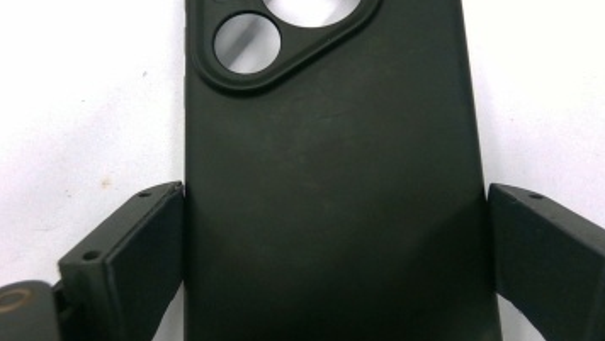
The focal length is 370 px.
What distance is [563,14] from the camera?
4.49 inches

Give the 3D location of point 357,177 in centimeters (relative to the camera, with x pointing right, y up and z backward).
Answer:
(1.3, -0.2, -8.6)

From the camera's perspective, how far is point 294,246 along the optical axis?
0.084m

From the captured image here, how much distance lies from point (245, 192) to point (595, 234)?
0.068 meters

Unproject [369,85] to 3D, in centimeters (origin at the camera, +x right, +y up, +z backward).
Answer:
(1.6, 2.0, -8.9)

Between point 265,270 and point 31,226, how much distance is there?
0.071 m

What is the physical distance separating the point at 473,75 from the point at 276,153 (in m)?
0.067

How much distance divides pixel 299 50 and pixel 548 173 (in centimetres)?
7.9

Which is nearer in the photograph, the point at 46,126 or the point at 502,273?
the point at 502,273

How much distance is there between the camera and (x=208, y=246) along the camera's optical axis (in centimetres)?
8.5

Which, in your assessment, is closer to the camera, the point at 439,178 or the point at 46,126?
the point at 439,178

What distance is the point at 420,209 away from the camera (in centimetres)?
8.5

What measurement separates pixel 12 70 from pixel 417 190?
0.123 m

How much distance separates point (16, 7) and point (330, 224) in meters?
0.120

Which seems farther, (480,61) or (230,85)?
(480,61)

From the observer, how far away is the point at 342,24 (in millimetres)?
91

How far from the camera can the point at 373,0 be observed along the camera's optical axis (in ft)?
0.303

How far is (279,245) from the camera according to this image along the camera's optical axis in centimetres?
8.4

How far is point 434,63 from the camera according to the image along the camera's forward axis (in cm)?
9.0

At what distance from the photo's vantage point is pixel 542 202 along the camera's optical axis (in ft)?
0.246

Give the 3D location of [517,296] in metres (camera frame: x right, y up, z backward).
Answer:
(0.046, -0.027, -0.078)
